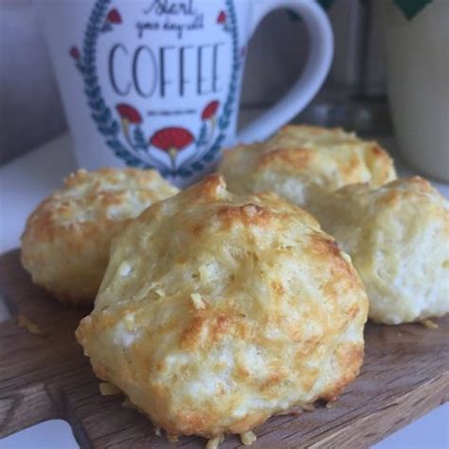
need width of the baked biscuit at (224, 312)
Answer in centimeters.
~6.8 centimetres
